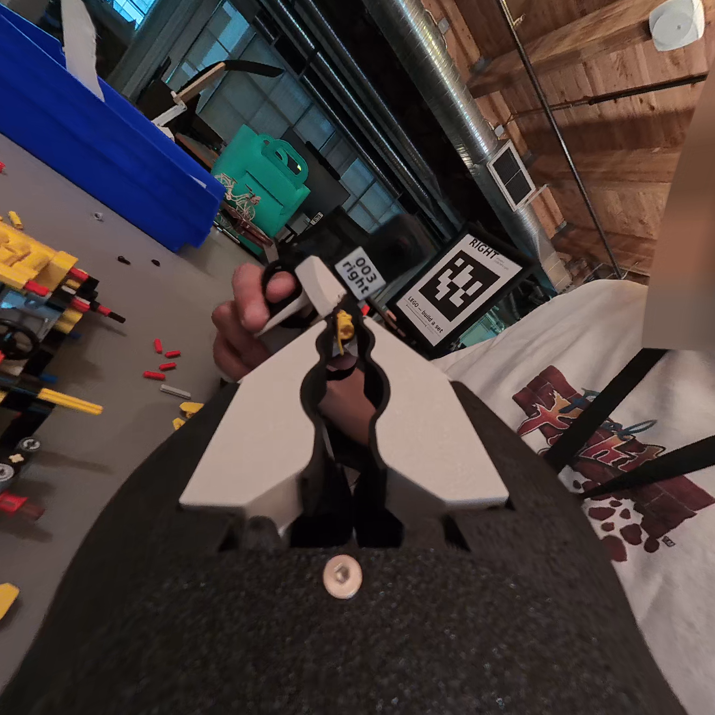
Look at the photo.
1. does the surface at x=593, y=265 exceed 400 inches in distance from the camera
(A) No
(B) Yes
(A) No
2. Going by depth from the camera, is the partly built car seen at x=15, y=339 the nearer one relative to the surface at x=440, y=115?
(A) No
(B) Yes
(B) Yes
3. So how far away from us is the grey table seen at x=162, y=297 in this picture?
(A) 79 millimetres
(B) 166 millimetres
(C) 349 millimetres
(C) 349 millimetres
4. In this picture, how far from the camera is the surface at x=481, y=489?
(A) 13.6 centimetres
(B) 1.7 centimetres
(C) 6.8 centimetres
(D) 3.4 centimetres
(C) 6.8 centimetres
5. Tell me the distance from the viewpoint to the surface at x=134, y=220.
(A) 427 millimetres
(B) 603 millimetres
(A) 427 millimetres
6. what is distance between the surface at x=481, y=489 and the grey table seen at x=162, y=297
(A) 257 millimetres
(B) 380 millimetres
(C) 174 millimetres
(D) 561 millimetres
(B) 380 millimetres
